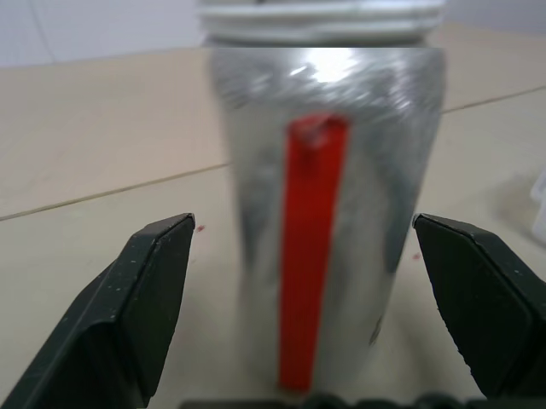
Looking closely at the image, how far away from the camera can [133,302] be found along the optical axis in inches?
2.39

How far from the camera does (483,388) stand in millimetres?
67

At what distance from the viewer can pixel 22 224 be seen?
7.36 inches

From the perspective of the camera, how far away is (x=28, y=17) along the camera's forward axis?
470mm

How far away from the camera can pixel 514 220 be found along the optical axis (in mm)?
174

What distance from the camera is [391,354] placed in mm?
106

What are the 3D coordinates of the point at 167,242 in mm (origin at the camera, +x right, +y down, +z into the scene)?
(-24, 8, 77)

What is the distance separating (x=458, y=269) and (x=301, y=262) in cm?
3.9

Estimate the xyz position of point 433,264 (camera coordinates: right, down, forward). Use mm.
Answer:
(43, 16, 91)

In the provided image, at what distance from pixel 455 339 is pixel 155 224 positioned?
0.078 m

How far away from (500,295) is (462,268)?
0.013m

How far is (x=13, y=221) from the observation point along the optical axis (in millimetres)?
190

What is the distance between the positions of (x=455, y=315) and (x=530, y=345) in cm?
1.8

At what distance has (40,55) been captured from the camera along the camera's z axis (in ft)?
1.629

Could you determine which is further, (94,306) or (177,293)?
(177,293)

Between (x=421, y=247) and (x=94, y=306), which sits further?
(x=421, y=247)

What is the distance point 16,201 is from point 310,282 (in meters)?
0.217

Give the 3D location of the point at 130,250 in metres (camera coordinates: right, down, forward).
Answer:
(-0.030, 0.009, 0.071)

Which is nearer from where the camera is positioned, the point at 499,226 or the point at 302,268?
the point at 302,268

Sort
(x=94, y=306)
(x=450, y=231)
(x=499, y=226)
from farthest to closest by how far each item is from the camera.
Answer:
(x=499, y=226) > (x=450, y=231) > (x=94, y=306)

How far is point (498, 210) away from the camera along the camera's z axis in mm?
181

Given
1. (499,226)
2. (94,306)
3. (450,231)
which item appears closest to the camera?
(94,306)
